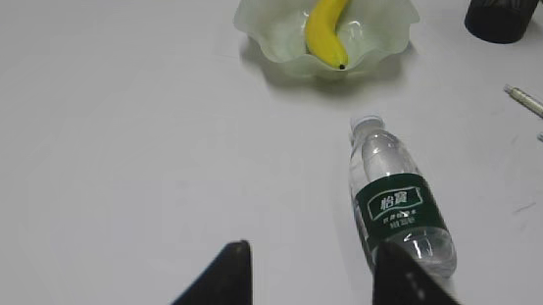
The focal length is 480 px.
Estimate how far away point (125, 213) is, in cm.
41.9
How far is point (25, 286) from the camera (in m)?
0.370
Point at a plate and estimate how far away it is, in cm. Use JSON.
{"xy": [272, 27], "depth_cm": 60.4}
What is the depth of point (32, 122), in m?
0.487
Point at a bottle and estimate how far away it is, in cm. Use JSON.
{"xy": [399, 209], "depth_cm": 37.8}
